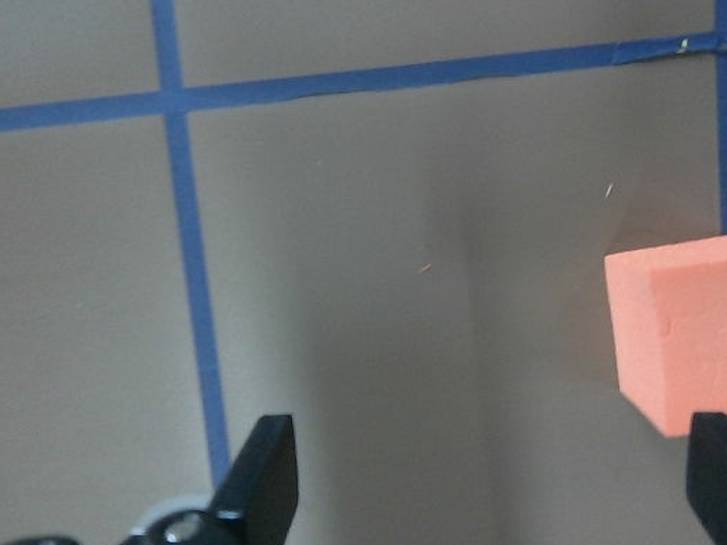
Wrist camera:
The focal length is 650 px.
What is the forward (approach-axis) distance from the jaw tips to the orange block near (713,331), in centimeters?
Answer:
roughly 8.4 centimeters
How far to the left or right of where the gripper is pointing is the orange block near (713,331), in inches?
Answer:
3.4 inches right
